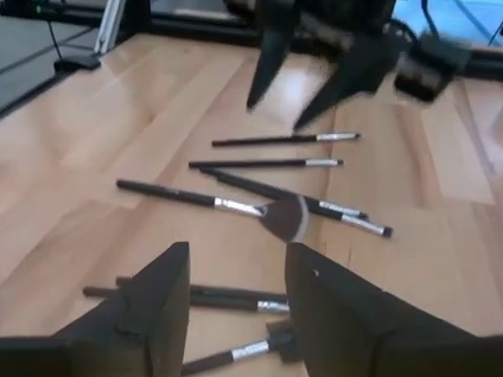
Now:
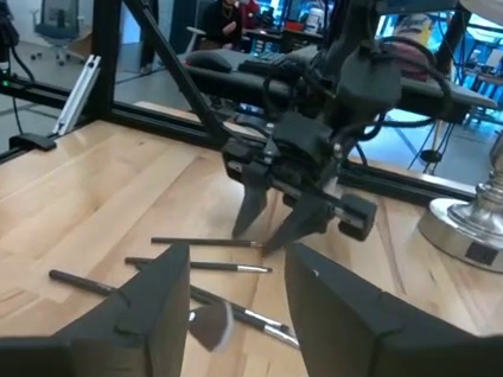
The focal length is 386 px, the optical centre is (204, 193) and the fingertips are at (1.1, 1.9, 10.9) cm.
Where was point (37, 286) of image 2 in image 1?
[107, 196]
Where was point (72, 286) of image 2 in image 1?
[141, 193]
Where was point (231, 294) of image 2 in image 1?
[303, 188]
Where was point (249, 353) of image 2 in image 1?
[328, 242]
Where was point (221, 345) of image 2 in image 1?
[298, 236]
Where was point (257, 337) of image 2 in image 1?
[335, 226]
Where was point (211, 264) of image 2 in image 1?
[278, 160]
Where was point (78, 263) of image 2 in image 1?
[144, 171]
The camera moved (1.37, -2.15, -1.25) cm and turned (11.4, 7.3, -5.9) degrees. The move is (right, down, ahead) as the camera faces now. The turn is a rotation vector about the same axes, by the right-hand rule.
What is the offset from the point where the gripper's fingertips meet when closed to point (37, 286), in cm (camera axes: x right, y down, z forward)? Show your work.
In image 1: (107, 196)
Lens distortion: small
Without the rotation = (107, 196) rotated by (-11.4, -7.3, 5.9) degrees = (46, 262)
Disparity in y = 262 - 286 = -24 px
Pixels from centre = 262 - 193 = 69 px
Depth = (focal length · move down - pixels from centre · move ahead) / disparity = (386 · (-2.15) - 69 · (-1.25)) / (-24) = (-829.9 - (-86.25)) / (-24) = -743.65 / (-24) = 31.0 cm
Right of the camera = (x - centre x) · depth / focal length = (37 - 204) · 31.0 / 386 = -13.4 cm
Down from the camera = (y - centre y) · depth / focal length = (286 - 193) · 31.0 / 386 = 7.5 cm
Offset = (right, down, depth) - fingertips = (-13.4, 7.5, 31.0) - (1.1, 1.9, 10.9) = (-14.5, 5.6, 20.1) cm
Would closing now pinch that exact spot? no
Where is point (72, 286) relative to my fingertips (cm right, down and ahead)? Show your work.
In image 1: (141, 193)
Lens distortion: small
Without the rotation = (141, 193) rotated by (-11.4, -7.3, 5.9) degrees = (84, 262)
Disparity in y = 262 - 286 = -24 px
Pixels from centre = 262 - 193 = 69 px
Depth = (focal length · move down - pixels from centre · move ahead) / disparity = (386 · (-2.15) - 69 · (-1.25)) / (-24) = (-829.9 - (-86.25)) / (-24) = -743.65 / (-24) = 31.0 cm
Right of the camera = (x - centre x) · depth / focal length = (72 - 204) · 31.0 / 386 = -10.6 cm
Down from the camera = (y - centre y) · depth / focal length = (286 - 193) · 31.0 / 386 = 7.5 cm
Offset = (right, down, depth) - fingertips = (-10.6, 7.5, 31.0) - (1.1, 1.9, 10.9) = (-11.7, 5.6, 20.1) cm
Would closing now pinch that exact spot? no
